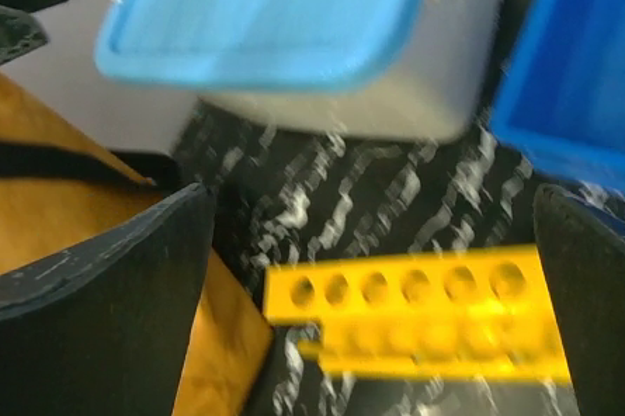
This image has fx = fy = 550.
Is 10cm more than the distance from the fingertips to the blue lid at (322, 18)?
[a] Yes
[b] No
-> b
